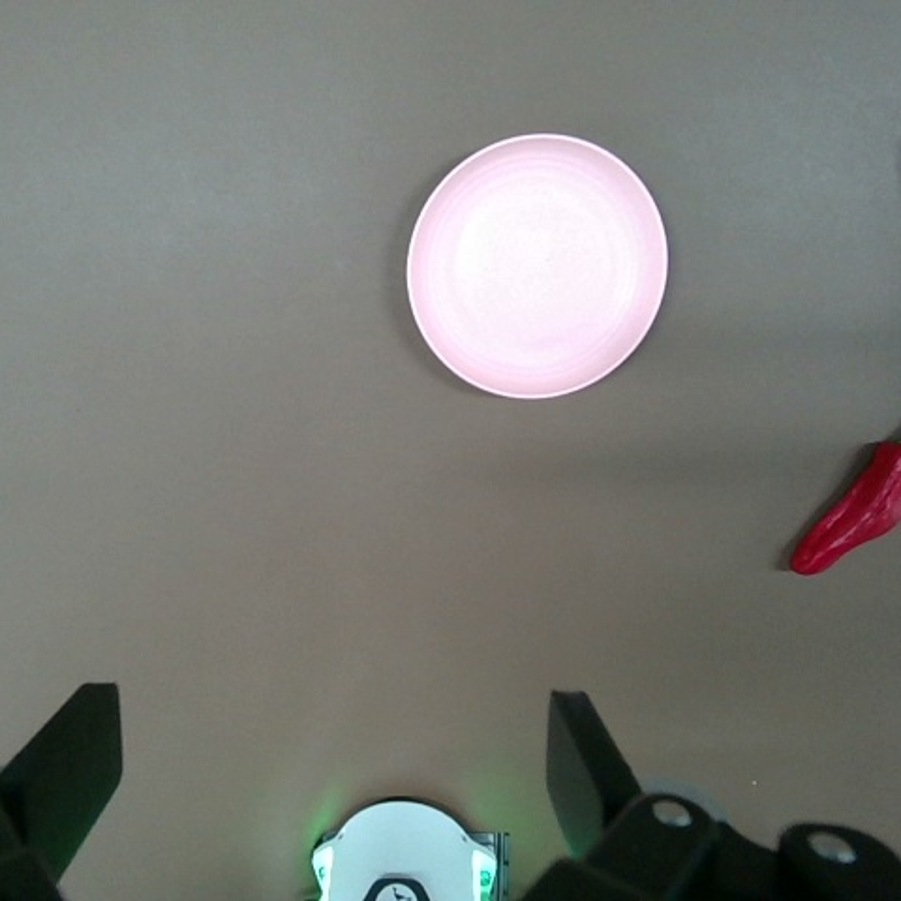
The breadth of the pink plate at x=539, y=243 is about 20 centimeters.
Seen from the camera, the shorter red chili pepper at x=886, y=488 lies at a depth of 58 centimeters.
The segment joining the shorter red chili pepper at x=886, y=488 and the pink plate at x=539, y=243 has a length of 34 centimeters.
